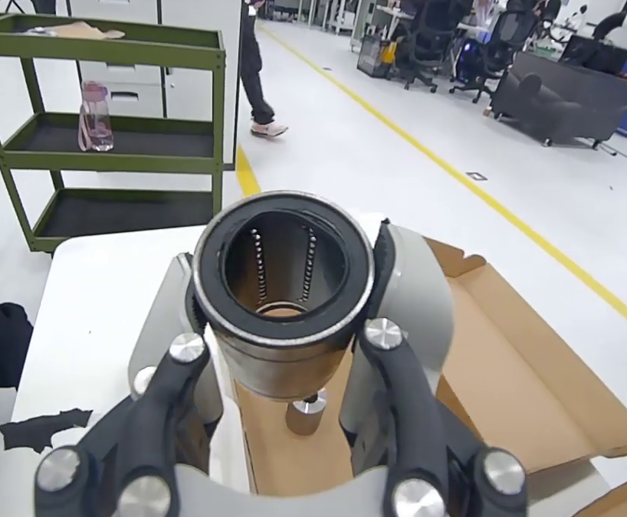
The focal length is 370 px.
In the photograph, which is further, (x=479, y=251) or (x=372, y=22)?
(x=372, y=22)

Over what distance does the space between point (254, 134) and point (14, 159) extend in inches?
59.47

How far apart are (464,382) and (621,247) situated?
2.156 metres

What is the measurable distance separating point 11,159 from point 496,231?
1989mm

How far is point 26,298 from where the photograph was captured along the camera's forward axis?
114.5cm

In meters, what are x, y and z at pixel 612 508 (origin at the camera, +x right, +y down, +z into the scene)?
(0.285, 0.239, 0.335)

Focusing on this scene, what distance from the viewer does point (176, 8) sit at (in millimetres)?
1431

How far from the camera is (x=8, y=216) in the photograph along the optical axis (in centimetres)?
142.2

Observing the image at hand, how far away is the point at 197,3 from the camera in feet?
4.711

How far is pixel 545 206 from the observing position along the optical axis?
215.9 centimetres

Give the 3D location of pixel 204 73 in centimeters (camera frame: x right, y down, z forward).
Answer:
(-52.6, -87.8, 168.8)

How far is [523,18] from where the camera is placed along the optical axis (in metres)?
3.229

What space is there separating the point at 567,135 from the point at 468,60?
54.93 inches

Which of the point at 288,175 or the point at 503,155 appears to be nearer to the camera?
the point at 288,175

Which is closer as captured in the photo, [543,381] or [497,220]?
[543,381]

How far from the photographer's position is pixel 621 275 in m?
1.735

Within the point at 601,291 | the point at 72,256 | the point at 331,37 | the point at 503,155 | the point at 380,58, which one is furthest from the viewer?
the point at 331,37

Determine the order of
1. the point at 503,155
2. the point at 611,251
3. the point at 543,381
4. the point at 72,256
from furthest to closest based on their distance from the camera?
the point at 503,155 → the point at 611,251 → the point at 72,256 → the point at 543,381

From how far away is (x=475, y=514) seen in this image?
2.46 inches

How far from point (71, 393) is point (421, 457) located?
44.4 cm

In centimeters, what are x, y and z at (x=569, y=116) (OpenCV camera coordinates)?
(204.5, -113.9, 289.0)

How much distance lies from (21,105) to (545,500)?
3.033 meters

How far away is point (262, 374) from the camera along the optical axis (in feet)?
0.358
